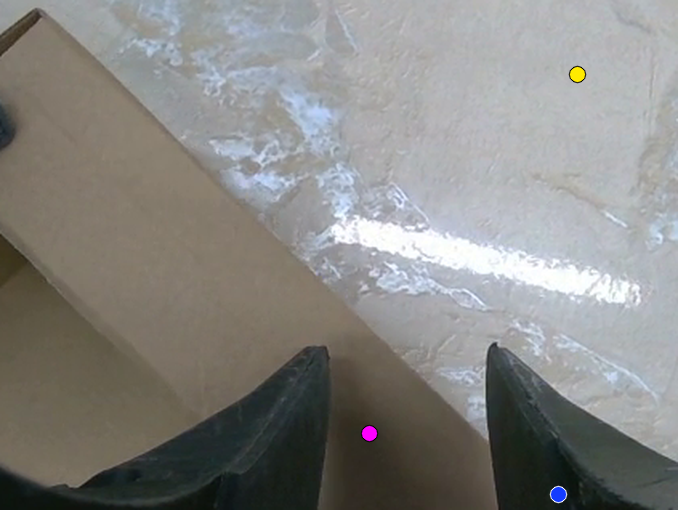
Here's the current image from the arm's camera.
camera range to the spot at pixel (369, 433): 15.3 cm
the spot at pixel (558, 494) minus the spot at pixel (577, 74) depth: -18.7 cm
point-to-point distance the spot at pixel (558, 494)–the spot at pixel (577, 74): 22.7 cm
